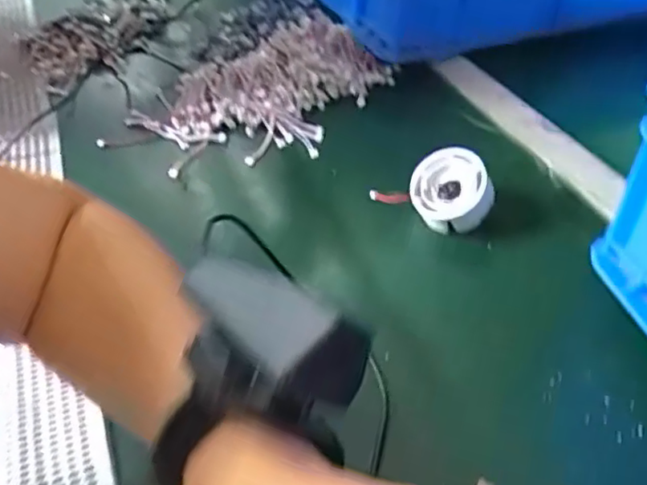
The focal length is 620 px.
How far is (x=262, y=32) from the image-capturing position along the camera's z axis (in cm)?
67.1

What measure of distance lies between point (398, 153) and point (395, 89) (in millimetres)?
101

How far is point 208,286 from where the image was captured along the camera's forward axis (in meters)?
0.218

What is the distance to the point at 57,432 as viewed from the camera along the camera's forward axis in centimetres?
33.8

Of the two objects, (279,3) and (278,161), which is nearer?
(278,161)

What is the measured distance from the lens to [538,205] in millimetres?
450

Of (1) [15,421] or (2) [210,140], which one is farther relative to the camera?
(2) [210,140]

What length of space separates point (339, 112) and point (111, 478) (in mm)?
377

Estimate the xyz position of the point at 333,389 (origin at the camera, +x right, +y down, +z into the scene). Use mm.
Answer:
(3, 44, 186)

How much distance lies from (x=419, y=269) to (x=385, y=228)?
1.59 inches

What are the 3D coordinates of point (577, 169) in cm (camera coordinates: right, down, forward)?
(21.6, -6.2, 52.8)

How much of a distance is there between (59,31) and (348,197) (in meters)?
0.402

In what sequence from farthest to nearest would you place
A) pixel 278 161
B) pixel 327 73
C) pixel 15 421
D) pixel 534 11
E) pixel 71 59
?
1. pixel 534 11
2. pixel 71 59
3. pixel 327 73
4. pixel 278 161
5. pixel 15 421

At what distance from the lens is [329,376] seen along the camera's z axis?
0.601 ft

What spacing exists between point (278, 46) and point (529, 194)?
0.309 metres

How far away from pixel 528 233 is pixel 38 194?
1.028ft

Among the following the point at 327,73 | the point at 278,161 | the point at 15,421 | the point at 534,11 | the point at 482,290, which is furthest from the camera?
the point at 534,11

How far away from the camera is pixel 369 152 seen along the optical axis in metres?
0.541

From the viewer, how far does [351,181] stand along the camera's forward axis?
50.5cm

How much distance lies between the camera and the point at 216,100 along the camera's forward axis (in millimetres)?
566

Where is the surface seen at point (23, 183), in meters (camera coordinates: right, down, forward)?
(-0.143, -0.028, 0.297)

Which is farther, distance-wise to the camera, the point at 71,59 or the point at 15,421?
the point at 71,59

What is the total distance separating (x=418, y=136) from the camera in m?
0.537
